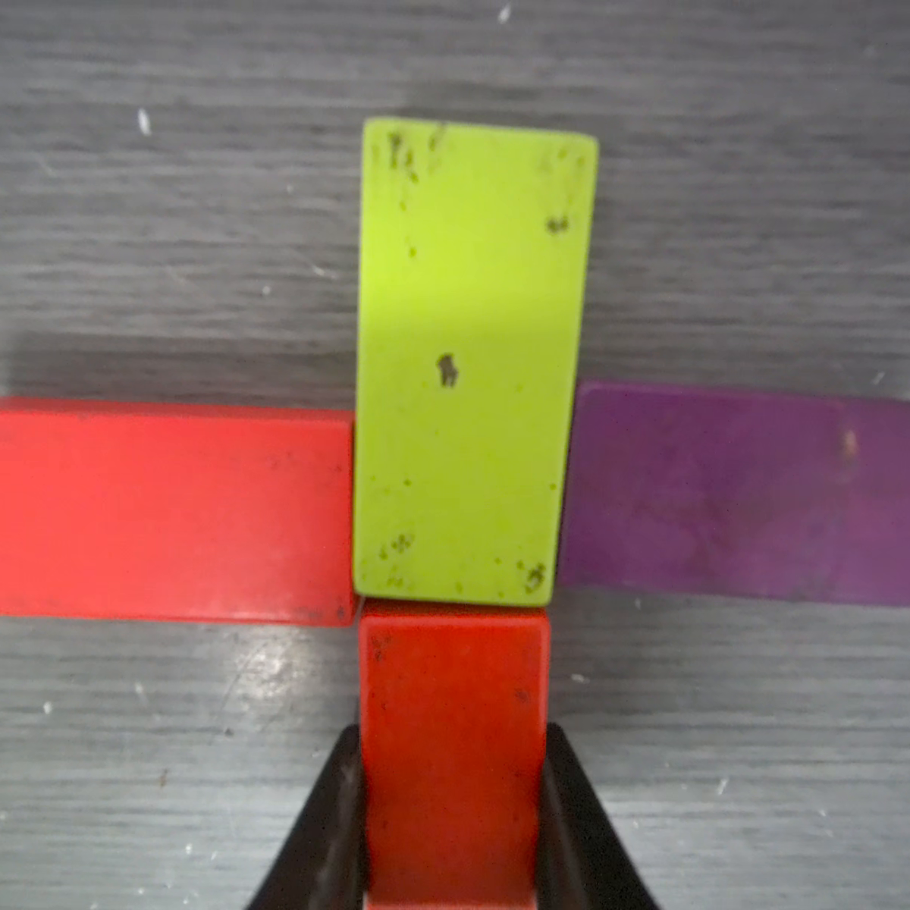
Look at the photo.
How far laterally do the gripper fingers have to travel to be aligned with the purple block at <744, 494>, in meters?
right: 0.04 m
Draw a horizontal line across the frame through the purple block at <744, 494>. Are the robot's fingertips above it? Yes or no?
no
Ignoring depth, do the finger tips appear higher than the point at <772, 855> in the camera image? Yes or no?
yes
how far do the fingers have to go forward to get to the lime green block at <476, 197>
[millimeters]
8 mm
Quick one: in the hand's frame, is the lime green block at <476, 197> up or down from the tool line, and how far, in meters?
up: 0.09 m
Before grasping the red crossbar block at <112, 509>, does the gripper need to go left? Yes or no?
yes
